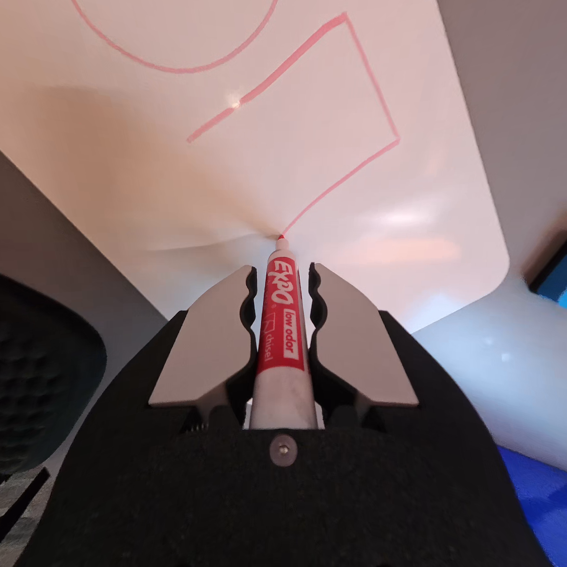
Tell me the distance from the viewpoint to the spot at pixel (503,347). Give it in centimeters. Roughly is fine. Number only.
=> 20
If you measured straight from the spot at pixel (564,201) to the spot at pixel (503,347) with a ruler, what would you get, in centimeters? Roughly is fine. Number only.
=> 12
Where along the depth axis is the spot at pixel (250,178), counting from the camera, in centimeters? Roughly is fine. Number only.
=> 14
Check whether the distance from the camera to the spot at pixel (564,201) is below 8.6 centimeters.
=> No
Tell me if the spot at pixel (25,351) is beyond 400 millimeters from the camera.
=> No
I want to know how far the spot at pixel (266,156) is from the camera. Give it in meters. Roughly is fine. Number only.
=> 0.14
